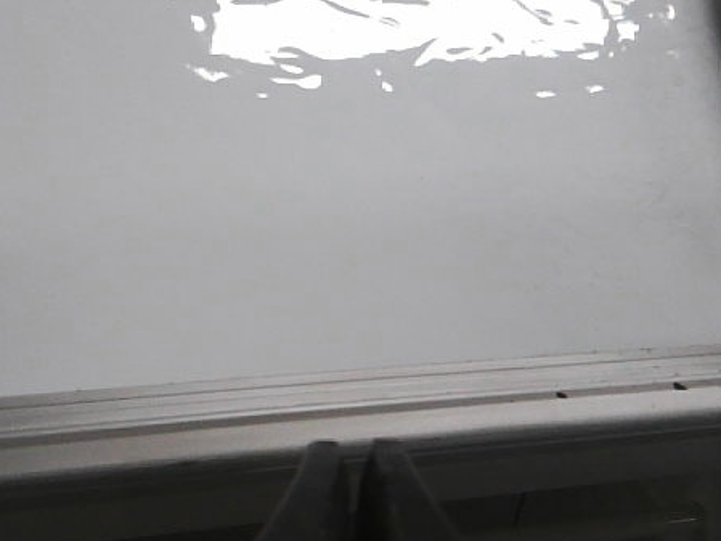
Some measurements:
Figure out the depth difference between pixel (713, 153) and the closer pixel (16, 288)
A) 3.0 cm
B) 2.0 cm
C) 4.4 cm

C

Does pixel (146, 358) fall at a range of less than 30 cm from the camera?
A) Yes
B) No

A

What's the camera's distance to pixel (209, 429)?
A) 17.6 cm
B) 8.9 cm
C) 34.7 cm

A

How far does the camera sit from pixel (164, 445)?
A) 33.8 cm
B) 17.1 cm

B

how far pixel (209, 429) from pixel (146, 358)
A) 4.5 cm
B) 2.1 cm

B

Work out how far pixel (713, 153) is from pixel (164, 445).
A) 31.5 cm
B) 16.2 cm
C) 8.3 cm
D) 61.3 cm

B

